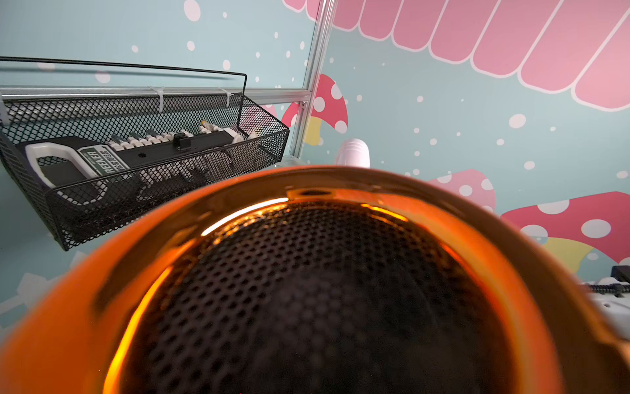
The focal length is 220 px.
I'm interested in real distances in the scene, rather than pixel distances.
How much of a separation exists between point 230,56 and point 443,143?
58.9cm

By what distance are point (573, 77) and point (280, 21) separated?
0.670m

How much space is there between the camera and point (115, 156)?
294 mm

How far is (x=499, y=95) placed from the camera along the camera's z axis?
53.2 cm

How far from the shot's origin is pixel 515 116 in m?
0.529

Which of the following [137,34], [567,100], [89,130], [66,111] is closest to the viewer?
[66,111]

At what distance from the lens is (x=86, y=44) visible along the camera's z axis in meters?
0.306

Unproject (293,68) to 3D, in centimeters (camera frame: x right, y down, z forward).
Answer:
(-7.6, -35.1, 67.5)

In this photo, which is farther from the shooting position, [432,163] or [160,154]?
[432,163]

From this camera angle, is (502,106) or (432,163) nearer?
(502,106)

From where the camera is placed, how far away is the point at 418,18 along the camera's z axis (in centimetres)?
56.3

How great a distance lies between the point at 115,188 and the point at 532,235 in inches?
34.91

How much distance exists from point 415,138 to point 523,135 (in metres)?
0.243

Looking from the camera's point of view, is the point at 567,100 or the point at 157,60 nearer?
the point at 157,60

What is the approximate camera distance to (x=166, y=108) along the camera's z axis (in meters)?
0.383

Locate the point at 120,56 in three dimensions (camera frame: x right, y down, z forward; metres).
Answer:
(-0.307, -0.195, 0.341)

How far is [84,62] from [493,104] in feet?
2.534

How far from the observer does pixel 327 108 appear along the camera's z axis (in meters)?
0.765

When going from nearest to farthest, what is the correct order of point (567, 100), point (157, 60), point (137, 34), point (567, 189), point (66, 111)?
point (66, 111) → point (137, 34) → point (157, 60) → point (567, 100) → point (567, 189)

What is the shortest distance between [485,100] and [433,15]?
0.238m

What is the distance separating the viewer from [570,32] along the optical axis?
447 mm

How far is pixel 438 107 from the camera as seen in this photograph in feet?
1.976

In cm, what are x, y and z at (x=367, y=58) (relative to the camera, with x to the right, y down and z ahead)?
(14.7, -36.7, 65.3)
